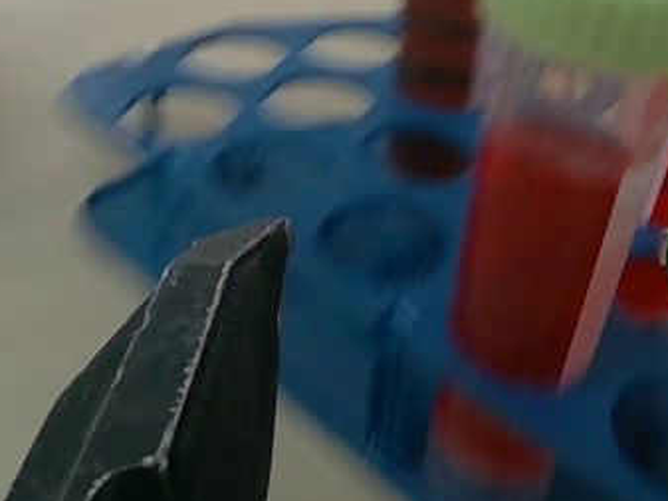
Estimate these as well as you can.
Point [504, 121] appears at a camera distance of 110 millimeters.
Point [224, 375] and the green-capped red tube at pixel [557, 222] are 61 millimeters apart.
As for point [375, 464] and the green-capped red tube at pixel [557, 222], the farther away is point [375, 464].
